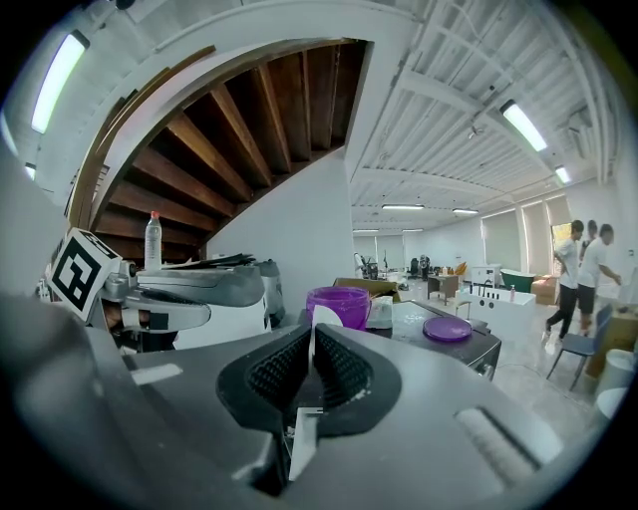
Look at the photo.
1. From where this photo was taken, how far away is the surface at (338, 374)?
about 7.1 centimeters
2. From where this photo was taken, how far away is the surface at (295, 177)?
about 160.4 centimeters
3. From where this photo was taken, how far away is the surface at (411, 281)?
about 464.3 centimeters
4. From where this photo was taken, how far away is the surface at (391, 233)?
about 431.4 centimeters
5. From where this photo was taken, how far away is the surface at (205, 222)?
about 137.4 centimeters
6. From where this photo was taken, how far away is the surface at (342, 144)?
about 159.8 centimeters
